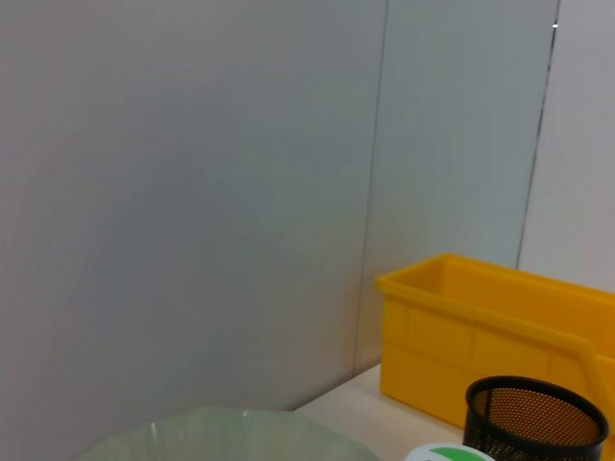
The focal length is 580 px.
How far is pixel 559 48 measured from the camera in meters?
0.810

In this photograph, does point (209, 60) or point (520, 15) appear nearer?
point (209, 60)

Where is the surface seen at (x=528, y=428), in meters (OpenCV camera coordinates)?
(0.156, 0.134, 0.404)

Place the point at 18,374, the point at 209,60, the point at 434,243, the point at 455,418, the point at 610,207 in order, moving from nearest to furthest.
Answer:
the point at 18,374 → the point at 209,60 → the point at 455,418 → the point at 434,243 → the point at 610,207

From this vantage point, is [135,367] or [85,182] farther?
[135,367]

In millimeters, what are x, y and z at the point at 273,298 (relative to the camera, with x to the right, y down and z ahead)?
(-23, 55, 493)

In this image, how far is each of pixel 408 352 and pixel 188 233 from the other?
242 mm

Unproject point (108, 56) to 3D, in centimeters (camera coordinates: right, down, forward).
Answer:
(-11.1, -10.2, 34.0)

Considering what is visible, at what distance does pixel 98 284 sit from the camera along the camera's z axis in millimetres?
367

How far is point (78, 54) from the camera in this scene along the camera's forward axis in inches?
12.90

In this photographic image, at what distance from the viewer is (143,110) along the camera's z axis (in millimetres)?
365

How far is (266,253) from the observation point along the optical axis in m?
0.475

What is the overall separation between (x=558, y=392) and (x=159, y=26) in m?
0.348

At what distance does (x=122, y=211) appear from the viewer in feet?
1.209

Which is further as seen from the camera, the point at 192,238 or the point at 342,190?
the point at 342,190

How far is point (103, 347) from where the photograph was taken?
1.246 feet

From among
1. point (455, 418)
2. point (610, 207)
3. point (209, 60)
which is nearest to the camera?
point (209, 60)

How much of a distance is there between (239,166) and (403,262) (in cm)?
27.2

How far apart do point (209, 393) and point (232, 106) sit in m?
0.222

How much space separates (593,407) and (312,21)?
1.104ft

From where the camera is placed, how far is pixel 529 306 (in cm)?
58.0

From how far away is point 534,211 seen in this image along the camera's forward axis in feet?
2.836

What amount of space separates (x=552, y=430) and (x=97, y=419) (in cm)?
30.1
